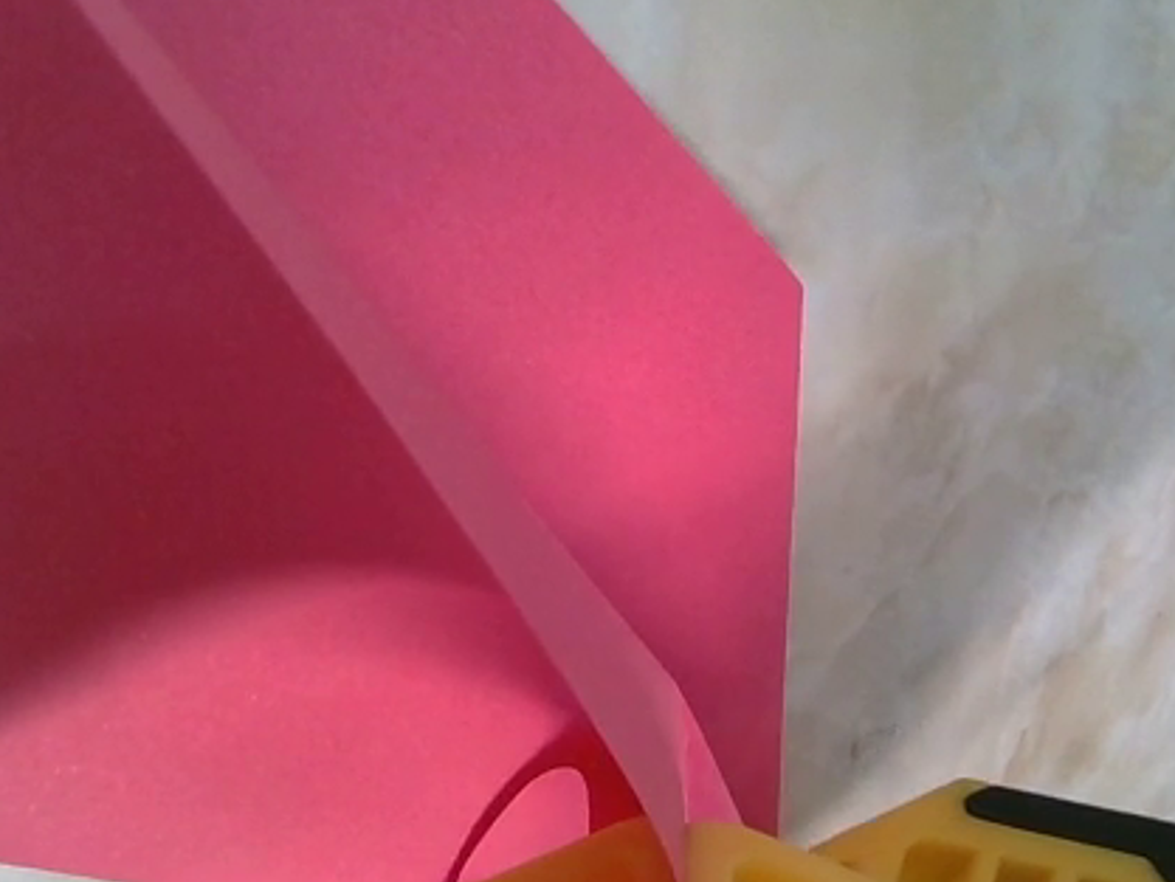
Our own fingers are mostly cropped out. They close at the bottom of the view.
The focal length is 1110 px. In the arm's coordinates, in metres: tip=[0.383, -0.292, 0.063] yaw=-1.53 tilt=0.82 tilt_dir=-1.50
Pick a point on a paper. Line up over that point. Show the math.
Paper: at (142, 604)
Going straight down, the gripper lands at: (416, 684)
Error right in the image ≈ -0.024 m
Error up in the image ≈ 0.019 m
Image right, in the arm's axes = (cos(yaw), sin(yaw)) = (cos(-1.53), sin(-1.53)) = (0.041, -0.999)
Image up, in the arm's axes = (-sin(yaw), cos(yaw)) = (0.999, 0.041)
Move = error right * image right + error up * image up = -0.024 * (0.041, -0.999) + 0.019 * (0.999, 0.041) = (0.018, 0.025) m
Target = tip + move = (0.383, -0.292) + (0.018, 0.025) = (0.401, -0.267) m
Distance to move = sqrt(0.018^2 + 0.025^2) = 0.031 m
Already lined up (within 0.02 m)? 0.031 >= 0.02, so no
